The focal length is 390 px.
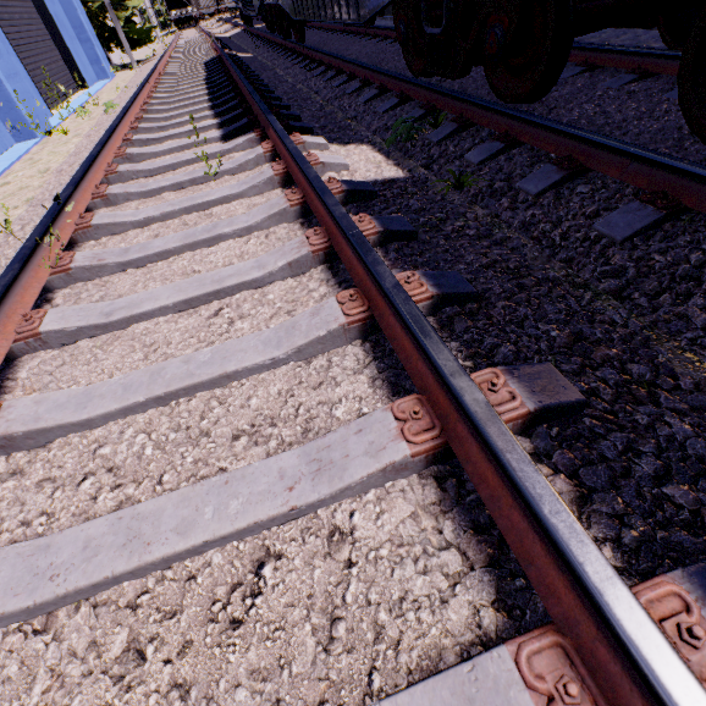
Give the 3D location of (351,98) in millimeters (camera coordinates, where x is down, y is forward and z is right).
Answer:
(-3965, 5919, -33)

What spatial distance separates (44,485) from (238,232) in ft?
6.68

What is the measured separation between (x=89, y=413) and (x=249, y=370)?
0.74 metres

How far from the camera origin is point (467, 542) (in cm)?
123

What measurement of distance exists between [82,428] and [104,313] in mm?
850

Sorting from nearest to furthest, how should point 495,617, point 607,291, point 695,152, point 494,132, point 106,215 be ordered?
point 495,617 → point 607,291 → point 695,152 → point 106,215 → point 494,132

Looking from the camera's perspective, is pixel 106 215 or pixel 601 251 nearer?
pixel 601 251

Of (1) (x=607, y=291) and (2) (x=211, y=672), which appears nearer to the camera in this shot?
(2) (x=211, y=672)

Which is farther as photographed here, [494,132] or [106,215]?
[494,132]

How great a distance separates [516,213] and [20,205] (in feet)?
19.2

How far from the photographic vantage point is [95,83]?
14.4 metres

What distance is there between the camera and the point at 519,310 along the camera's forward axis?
6.49 ft

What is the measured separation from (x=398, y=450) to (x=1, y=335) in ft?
7.65

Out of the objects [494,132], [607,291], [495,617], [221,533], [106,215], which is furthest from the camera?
[494,132]

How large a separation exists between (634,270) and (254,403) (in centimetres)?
209

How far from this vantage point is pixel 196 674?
43.9 inches

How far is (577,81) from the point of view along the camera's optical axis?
4.47 metres

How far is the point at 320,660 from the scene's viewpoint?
111 cm

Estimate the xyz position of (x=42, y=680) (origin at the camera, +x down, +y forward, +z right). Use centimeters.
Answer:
(94, 115, -90)

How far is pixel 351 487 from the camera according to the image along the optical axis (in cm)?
135

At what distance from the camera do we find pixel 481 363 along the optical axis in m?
1.73

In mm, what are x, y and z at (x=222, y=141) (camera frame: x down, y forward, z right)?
(-2861, 5119, -1755)

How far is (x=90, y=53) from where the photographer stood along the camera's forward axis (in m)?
14.3
